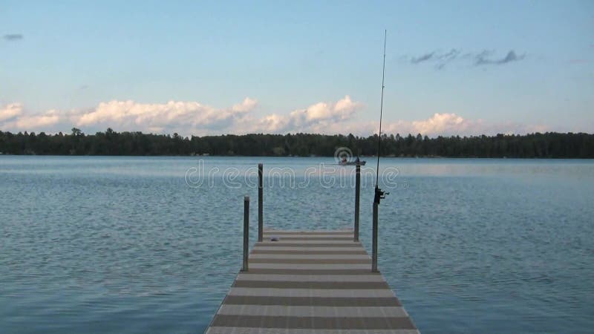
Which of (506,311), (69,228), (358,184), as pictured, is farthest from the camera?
(69,228)

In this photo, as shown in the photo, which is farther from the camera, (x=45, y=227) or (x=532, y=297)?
(x=45, y=227)

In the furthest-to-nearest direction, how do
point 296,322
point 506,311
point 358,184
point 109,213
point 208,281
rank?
point 109,213, point 358,184, point 208,281, point 506,311, point 296,322

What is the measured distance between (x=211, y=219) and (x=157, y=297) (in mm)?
14395

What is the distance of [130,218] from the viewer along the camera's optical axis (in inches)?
1060

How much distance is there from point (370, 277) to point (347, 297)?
177 centimetres

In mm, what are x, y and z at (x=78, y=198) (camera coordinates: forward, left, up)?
(38688, 12430, -1794)

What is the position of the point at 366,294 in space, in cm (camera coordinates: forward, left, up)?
(1057, -108, -198)

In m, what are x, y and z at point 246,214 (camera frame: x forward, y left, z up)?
(13.09, 0.98, -0.91)

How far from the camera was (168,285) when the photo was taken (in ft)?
43.9

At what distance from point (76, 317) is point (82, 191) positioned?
123 ft

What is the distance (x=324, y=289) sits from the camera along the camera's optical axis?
430 inches

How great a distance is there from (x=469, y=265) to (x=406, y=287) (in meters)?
3.46

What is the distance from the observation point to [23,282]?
13492 mm

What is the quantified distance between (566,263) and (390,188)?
37.8m

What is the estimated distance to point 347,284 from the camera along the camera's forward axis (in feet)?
37.2

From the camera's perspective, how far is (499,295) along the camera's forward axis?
12898 mm

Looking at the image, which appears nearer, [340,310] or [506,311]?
[340,310]

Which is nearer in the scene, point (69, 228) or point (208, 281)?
point (208, 281)

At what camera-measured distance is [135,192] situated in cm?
4516

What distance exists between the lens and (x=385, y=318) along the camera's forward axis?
9.10 meters

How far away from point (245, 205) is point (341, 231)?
679 centimetres

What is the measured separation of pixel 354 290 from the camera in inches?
428
